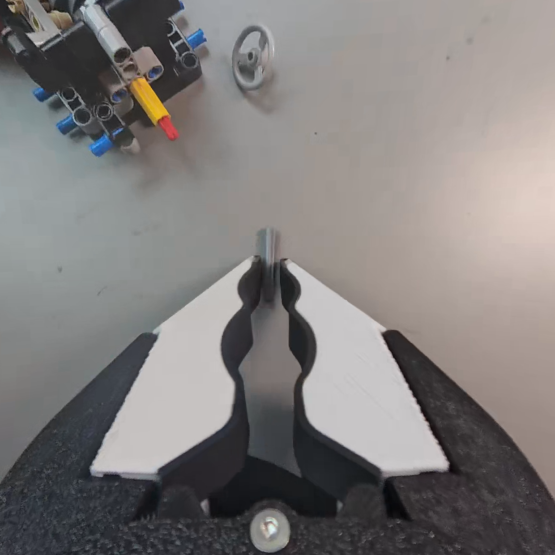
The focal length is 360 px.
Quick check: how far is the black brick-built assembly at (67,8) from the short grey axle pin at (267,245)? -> 4.3 inches
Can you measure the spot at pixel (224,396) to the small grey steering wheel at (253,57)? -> 5.7 inches
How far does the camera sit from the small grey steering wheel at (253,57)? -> 6.2 inches
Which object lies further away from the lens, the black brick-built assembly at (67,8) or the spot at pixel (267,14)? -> the spot at pixel (267,14)
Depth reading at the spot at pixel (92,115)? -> 5.6 inches
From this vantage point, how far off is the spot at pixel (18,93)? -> 6.2 inches
